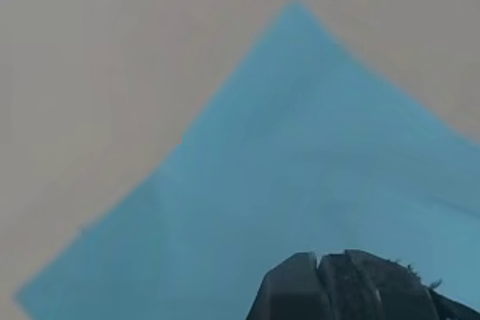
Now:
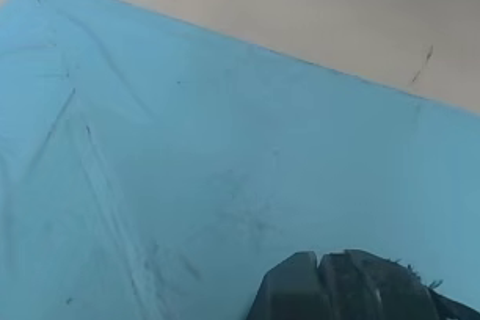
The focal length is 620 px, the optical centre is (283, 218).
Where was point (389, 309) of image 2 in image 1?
on the gripper
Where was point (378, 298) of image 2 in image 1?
on the gripper
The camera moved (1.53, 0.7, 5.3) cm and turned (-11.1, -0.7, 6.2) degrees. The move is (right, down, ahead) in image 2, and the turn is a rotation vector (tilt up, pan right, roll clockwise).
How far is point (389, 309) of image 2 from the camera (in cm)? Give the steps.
Match in image 1: it moves with the camera, so can't triangulate
Depth ≈ 7.2 cm
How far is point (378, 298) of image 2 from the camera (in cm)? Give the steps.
Match in image 1: it moves with the camera, so can't triangulate
Depth ≈ 7.3 cm
